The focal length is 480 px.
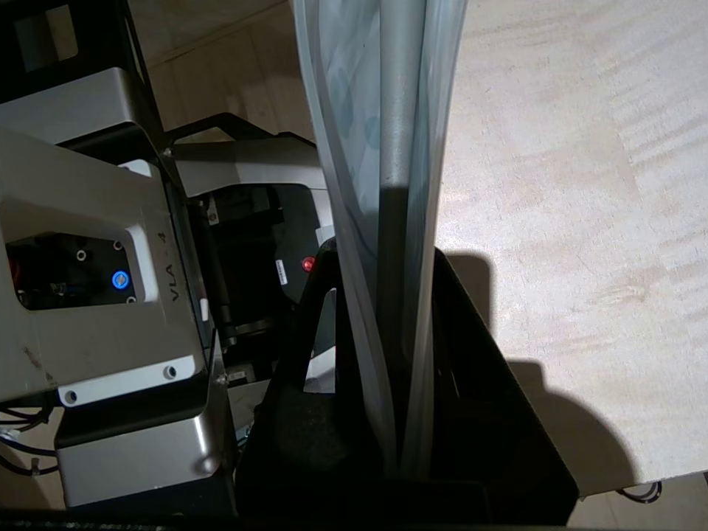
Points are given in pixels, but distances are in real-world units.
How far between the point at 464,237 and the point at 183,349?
26.7cm

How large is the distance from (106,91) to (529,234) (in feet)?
1.260

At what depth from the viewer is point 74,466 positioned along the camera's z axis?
0.405m

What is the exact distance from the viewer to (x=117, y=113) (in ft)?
1.361

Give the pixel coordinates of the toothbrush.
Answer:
[398,111]

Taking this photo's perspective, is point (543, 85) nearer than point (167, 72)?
Yes

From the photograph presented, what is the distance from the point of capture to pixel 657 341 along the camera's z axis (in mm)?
221

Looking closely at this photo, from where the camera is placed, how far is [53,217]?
290 millimetres

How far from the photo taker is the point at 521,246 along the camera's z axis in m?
0.231

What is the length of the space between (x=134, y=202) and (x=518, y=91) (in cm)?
29.5

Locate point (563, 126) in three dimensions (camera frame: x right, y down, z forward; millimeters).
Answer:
(100, -66, 230)

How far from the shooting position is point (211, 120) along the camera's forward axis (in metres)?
0.863

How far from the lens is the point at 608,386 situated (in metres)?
0.223

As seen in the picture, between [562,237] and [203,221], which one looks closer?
[562,237]

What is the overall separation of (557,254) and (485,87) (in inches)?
3.50

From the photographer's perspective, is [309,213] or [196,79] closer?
[309,213]

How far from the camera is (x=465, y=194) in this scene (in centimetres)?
23.6

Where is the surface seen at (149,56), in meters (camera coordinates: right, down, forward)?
(-0.508, -0.518, 1.161)
